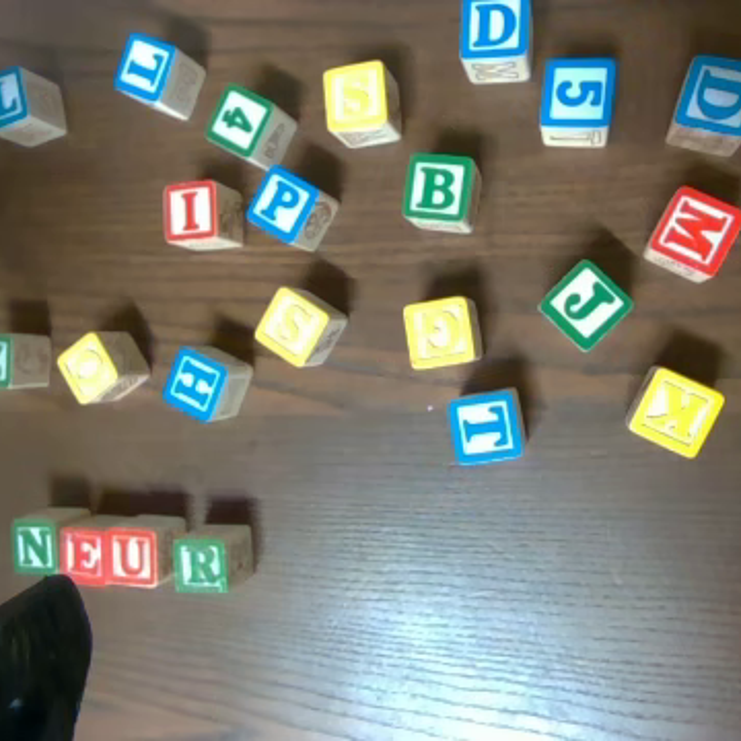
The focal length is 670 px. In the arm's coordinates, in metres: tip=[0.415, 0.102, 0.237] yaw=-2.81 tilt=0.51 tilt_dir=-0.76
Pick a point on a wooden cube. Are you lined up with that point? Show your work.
Wooden cube: at (106, 367)
Going straight down, the gripper lands at: (528, 450)
Error right in the picture ≈ -0.219 m
Error up in the picture ≈ 0.039 m
Picture right, in the arm's axes = (cos(yaw), sin(yaw)) = (cos(-2.81), sin(-2.81)) = (-0.946, -0.326)
Picture up, in the arm's axes = (-sin(yaw), cos(yaw)) = (0.326, -0.946)
Move = error right × picture right + error up × picture up = -0.219 × (-0.946, -0.326) + 0.039 × (0.326, -0.946) = (0.220, 0.035) m
New position = tip + move = (0.415, 0.102) + (0.220, 0.035) = (0.635, 0.137) m
Length of the move = √(0.220² + 0.035²) = 0.223 m
Lined up (within 0.02 m)? 0.223 ≥ 0.02, so no
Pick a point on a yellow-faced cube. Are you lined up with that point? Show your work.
Yellow-faced cube: at (443, 338)
Going straight down, the gripper lands at: (528, 450)
Error right in the picture ≈ -0.036 m
Error up in the picture ≈ 0.054 m
Picture right, in the arm's axes = (cos(yaw), sin(yaw)) = (cos(-2.81), sin(-2.81)) = (-0.946, -0.326)
Picture up, in the arm's axes = (-sin(yaw), cos(yaw)) = (0.326, -0.946)
Move = error right × picture right + error up × picture up = -0.036 × (-0.946, -0.326) + 0.054 × (0.326, -0.946) = (0.052, -0.039) m
New position = tip + move = (0.415, 0.102) + (0.052, -0.039) = (0.467, 0.063) m
Length of the move = √(0.052² + (-0.039)²) = 0.065 m
Lined up (within 0.02 m)? 0.065 ≥ 0.02, so no
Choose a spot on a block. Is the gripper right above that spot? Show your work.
Block: at (678, 404)
Going straight down, the gripper lands at: (528, 450)
Error right in the picture ≈ 0.065 m
Error up in the picture ≈ 0.024 m
Picture right, in the arm's axes = (cos(yaw), sin(yaw)) = (cos(-2.81), sin(-2.81)) = (-0.946, -0.326)
Picture up, in the arm's axes = (-sin(yaw), cos(yaw)) = (0.326, -0.946)
Move = error right × picture right + error up × picture up = 0.065 × (-0.946, -0.326) + 0.024 × (0.326, -0.946) = (-0.054, -0.044) m
New position = tip + move = (0.415, 0.102) + (-0.054, -0.044) = (0.361, 0.058) m
Length of the move = √((-0.054)² + (-0.044)²) = 0.070 m
Lined up (within 0.02 m)? 0.070 ≥ 0.02, so no
